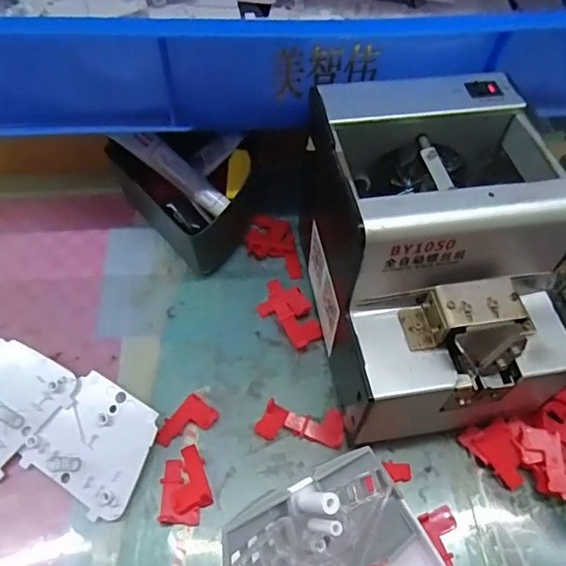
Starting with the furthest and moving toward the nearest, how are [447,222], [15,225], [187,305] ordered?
1. [15,225]
2. [187,305]
3. [447,222]

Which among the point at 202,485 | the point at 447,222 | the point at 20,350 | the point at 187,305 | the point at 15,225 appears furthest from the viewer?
the point at 15,225

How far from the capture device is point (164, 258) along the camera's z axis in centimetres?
40.0

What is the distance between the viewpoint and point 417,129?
0.30 m

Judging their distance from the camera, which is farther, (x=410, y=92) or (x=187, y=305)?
(x=187, y=305)

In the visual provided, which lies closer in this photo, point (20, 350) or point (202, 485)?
point (202, 485)

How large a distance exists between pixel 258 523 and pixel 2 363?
23.7 cm

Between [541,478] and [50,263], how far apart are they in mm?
383

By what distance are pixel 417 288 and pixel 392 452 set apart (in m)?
0.11

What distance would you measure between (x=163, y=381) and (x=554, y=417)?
10.38 inches

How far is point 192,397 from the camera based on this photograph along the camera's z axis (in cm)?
32.3

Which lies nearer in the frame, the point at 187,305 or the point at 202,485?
the point at 202,485

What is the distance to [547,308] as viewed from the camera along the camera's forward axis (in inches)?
11.34

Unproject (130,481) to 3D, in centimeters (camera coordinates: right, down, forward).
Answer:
(-9.0, 11.7, 29.1)

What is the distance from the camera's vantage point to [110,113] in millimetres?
321

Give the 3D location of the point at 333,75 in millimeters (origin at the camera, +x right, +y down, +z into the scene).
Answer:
(32, -133, 316)

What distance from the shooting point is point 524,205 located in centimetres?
24.4

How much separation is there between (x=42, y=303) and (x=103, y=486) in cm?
15.6

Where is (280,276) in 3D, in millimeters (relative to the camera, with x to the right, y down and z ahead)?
(-2, -5, 393)

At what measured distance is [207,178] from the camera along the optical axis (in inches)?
15.72

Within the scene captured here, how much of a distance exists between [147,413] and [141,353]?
0.191 ft

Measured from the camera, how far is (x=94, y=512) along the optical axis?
0.29 metres

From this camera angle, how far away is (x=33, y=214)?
426mm
